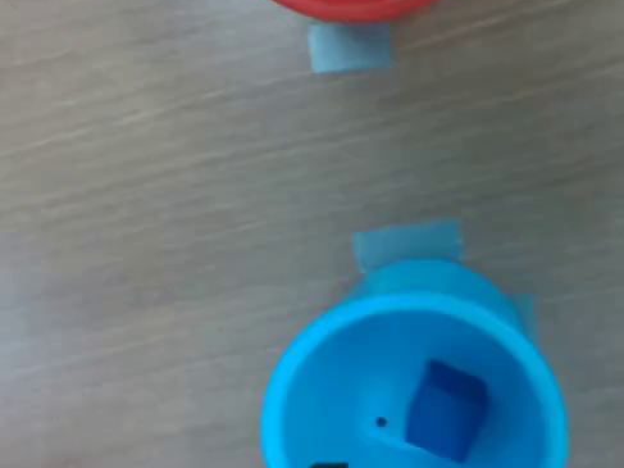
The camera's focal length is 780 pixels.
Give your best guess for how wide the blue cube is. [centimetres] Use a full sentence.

Width-wise, the blue cube comes in at 2.9 cm.

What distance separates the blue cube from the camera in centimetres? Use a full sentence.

From the viewpoint of this photo, the blue cube is 29.9 cm away.

